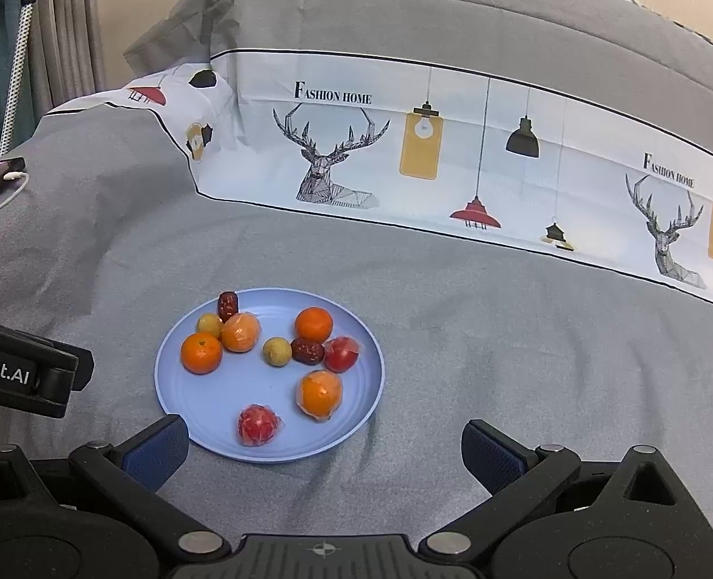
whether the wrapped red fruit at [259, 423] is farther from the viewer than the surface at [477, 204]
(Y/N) N
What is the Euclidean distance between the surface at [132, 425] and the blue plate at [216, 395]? 78 mm
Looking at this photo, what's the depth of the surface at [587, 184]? 627 mm
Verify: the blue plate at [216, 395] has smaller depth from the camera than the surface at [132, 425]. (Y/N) N
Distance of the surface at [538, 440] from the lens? 332 mm
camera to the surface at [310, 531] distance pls 257 mm
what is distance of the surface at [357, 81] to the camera 640 mm
